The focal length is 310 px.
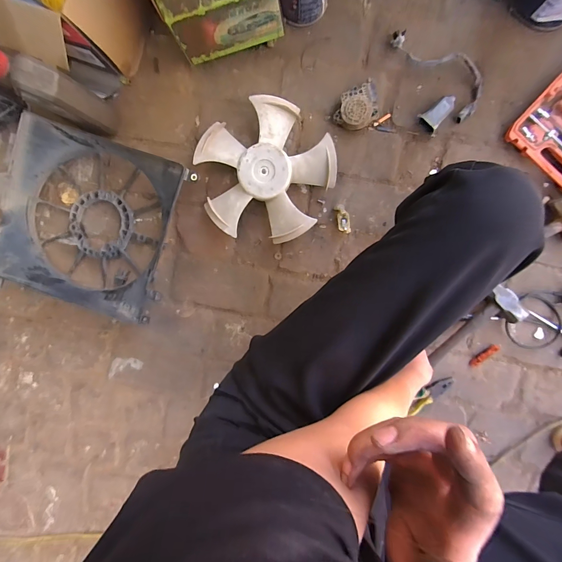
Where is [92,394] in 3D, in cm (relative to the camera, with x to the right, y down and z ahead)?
(-49.5, 29.9, 82.7)

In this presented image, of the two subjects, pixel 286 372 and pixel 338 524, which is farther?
pixel 286 372

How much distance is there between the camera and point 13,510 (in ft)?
2.895

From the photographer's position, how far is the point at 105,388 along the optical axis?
0.823 m

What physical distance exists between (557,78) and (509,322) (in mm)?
527

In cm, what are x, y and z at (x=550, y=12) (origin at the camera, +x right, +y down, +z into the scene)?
(52.9, -52.7, 61.8)

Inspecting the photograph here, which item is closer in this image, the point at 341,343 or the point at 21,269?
the point at 341,343

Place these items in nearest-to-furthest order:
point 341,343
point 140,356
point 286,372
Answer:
point 341,343, point 286,372, point 140,356

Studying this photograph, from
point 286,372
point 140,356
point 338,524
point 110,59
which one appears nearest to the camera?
point 338,524

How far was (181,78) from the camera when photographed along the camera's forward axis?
72.2 cm

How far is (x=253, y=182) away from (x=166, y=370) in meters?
0.518

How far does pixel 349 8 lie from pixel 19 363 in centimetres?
116.9

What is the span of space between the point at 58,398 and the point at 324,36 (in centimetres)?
110.1

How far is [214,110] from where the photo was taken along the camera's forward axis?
2.390ft

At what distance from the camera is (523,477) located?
76.4 centimetres

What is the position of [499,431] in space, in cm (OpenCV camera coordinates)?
(52.3, 36.1, 75.3)

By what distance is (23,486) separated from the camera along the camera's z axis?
87.2 cm

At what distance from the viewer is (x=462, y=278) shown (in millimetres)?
281

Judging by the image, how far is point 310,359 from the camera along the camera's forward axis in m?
0.367

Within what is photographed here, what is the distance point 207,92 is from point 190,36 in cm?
11.5

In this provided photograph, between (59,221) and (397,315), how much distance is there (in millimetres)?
857

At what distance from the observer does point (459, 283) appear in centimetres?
28.3

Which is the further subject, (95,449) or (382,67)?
(95,449)
